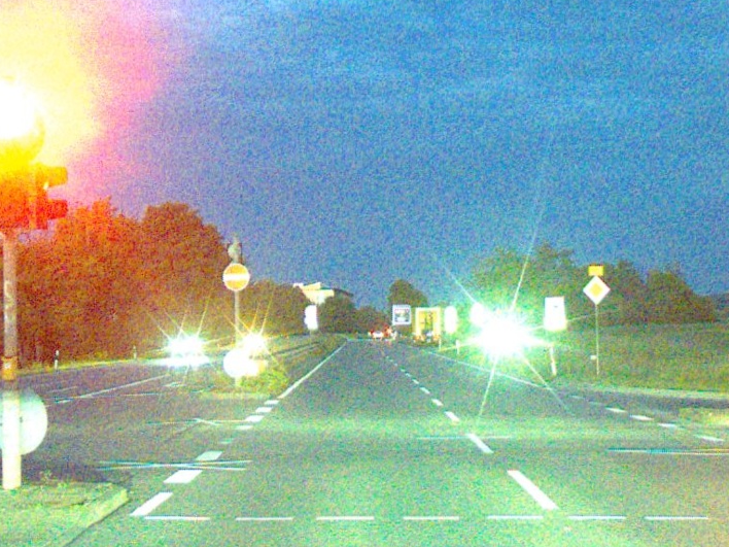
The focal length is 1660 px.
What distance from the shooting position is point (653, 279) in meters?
49.7

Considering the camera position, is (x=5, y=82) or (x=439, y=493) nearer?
(x=5, y=82)

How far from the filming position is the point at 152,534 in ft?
41.1

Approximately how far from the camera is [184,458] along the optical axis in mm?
20201

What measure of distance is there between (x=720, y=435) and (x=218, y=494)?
11.6 meters

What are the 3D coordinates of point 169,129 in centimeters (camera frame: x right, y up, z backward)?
(-451, 319, -3872)

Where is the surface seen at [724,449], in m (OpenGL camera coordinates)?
(4.75, -2.22, -21.80)

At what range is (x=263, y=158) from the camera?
128 feet

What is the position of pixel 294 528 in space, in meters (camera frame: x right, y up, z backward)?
(-0.55, -1.91, -13.05)

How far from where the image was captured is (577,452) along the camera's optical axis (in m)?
21.2

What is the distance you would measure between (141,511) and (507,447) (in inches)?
349

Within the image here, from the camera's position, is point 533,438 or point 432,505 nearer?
point 432,505

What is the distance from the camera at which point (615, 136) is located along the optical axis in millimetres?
49713

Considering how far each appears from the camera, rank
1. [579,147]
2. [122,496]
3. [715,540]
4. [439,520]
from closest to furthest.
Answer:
[715,540], [439,520], [122,496], [579,147]

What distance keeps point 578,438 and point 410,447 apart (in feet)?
11.0

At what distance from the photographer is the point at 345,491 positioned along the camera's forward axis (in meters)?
16.1

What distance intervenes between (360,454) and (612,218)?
99.5 feet

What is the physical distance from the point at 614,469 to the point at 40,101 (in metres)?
7.79

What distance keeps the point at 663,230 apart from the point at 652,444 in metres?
27.0

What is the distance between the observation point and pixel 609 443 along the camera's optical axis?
23267mm

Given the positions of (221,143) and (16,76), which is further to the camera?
(221,143)

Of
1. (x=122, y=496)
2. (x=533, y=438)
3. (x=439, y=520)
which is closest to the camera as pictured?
(x=439, y=520)

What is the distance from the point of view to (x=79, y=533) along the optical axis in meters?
12.4
